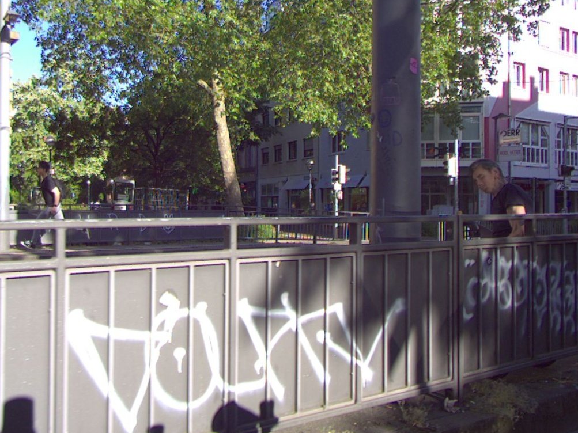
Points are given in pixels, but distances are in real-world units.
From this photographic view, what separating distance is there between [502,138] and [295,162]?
15831 mm

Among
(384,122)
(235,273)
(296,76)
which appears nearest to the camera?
(384,122)

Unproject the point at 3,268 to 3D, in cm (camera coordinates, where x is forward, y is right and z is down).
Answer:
(941, -500, 90)

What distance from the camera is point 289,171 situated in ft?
152

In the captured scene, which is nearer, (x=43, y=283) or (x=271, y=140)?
(x=43, y=283)

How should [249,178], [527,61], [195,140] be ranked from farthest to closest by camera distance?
[249,178], [527,61], [195,140]

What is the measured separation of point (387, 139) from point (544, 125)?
1468 inches

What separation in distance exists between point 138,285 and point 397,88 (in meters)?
6.15

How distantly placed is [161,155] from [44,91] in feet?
101

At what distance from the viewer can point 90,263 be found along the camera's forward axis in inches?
413

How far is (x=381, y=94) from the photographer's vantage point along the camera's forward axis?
10.1ft

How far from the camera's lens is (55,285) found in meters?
8.20

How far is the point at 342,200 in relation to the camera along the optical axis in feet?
129

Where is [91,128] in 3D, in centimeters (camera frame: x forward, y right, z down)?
(2950, -1067, -458)

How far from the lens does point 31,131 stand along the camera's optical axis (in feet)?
198

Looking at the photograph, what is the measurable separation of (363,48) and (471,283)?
1359mm

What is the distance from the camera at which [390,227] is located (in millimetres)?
3113

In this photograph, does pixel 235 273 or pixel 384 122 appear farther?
pixel 235 273

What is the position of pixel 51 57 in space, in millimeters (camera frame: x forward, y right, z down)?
(23432, -10380, -6702)

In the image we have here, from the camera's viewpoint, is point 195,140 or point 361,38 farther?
point 195,140

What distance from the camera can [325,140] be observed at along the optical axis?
41.0 meters

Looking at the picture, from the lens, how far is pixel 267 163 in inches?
1978

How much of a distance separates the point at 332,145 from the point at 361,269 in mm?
38035
